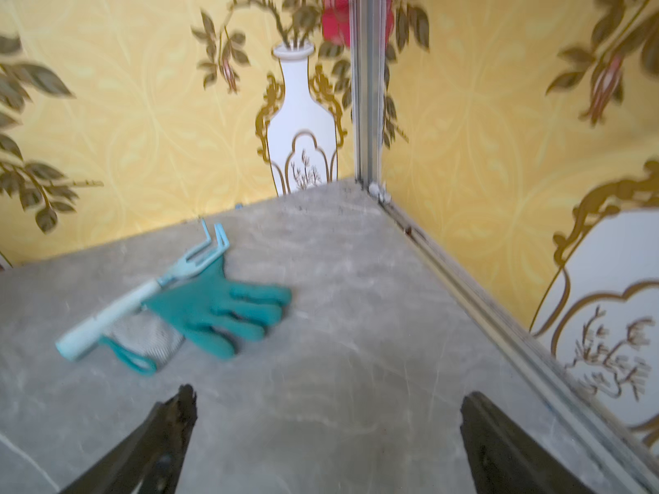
Query: How much distance lies between the point at x=417, y=54 and the point at x=309, y=279, point to point, in centimetres? Reply in plain English.
Result: They're about 32.7 cm apart.
Query: distance camera the point at x=279, y=54
Measure in centimetres. Reply in plain English.
Result: About 41.1 cm from the camera.
Query: Say the depth of the point at x=280, y=191. Measure in centimetres. Reply in plain English.
Result: Depth: 51.7 cm.
Query: How far does the point at x=417, y=54 lie from the point of view of this shot, in centimetres? Reply in plain English.
Result: Roughly 39.2 cm.
Query: Tell me which of the point at x=309, y=279 and the point at x=421, y=153 sits nearer to the lens. Reply in plain English.
Result: It looks like the point at x=309, y=279 is nearer.
